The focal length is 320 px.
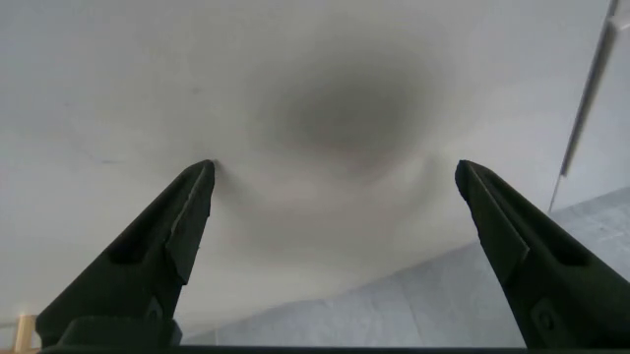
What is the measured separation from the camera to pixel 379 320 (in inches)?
27.70

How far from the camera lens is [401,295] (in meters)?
0.685

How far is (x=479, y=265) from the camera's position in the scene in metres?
0.618

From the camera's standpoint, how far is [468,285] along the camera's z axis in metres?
0.626

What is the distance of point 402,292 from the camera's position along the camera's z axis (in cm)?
68.5
